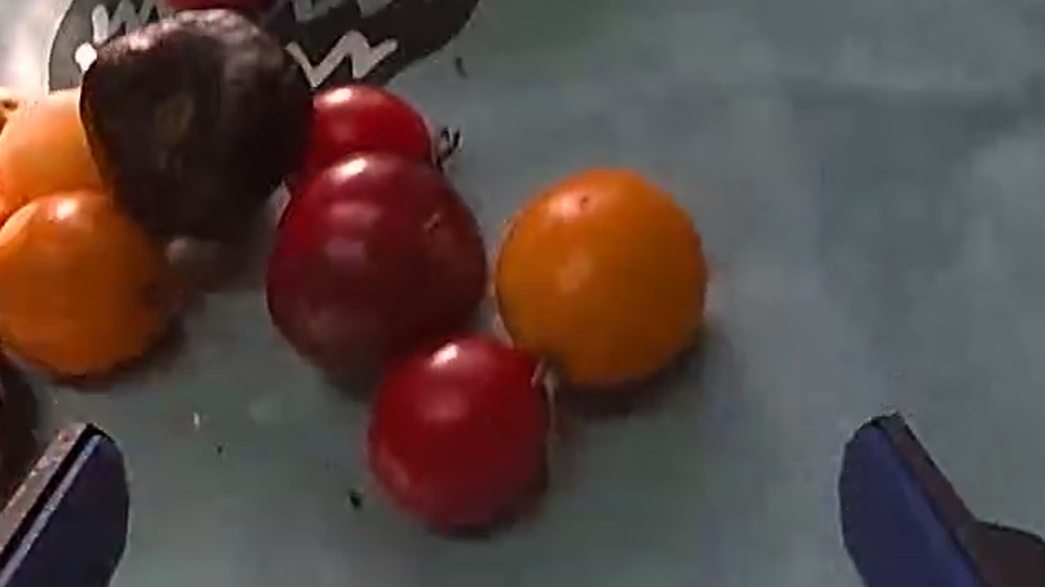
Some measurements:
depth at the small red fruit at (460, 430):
152 millimeters
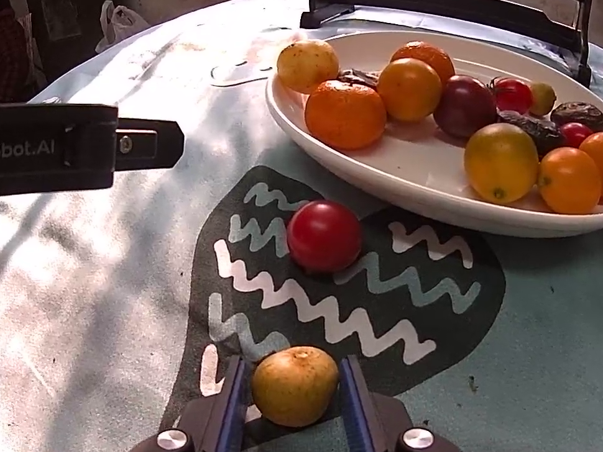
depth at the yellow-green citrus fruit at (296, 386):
111 millimeters
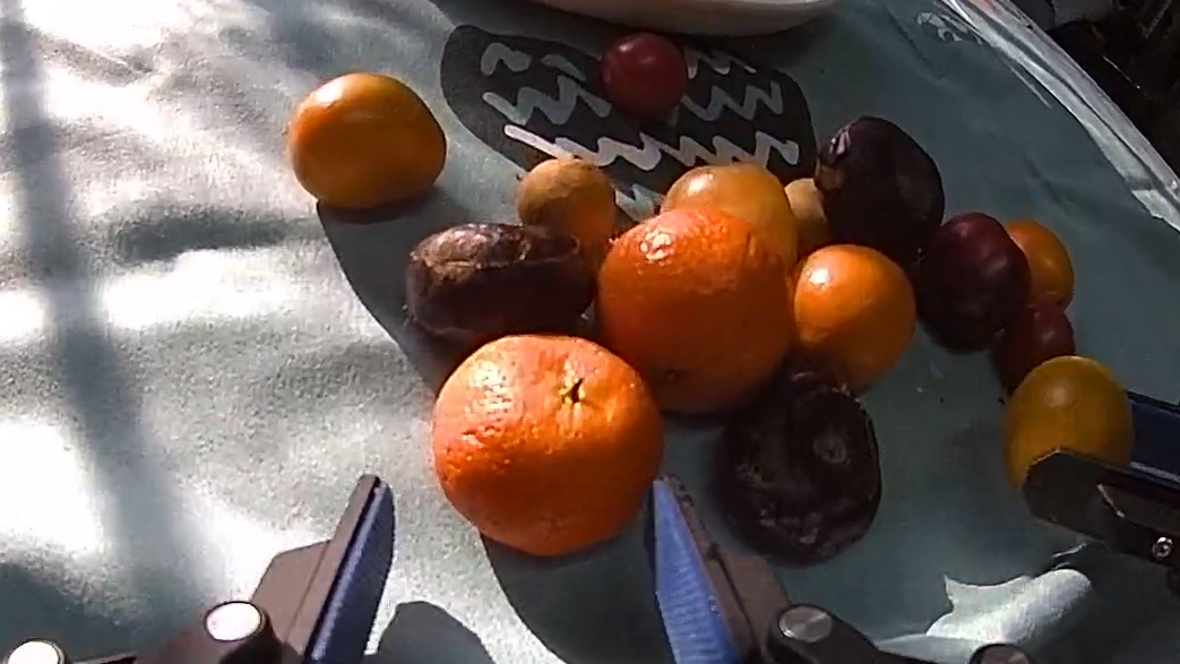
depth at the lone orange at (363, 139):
169 millimeters
